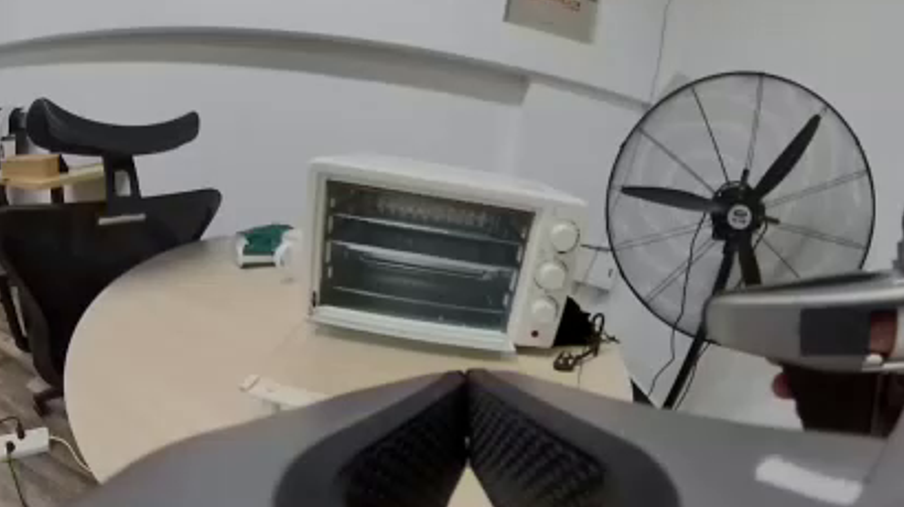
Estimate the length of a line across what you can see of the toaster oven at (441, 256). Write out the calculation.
Actual size ≈ 40.2 cm
Endpoints: (307, 235), (571, 277)
Size in the image = √((571 - 307)² + (277 - 235)²) = 267 px
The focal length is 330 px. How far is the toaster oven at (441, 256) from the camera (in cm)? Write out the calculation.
Distance from the camera = focal length · actual size / size in the image = 330 · 40.2 / 267 = 49.7 cm
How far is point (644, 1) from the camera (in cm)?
138.1
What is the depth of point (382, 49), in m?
1.416
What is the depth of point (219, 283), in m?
0.557
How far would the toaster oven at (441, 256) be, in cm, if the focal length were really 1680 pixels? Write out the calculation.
Distance from the camera = focal length · actual size / size in the image = 1680 · 40.2 / 267 = 252.9 cm
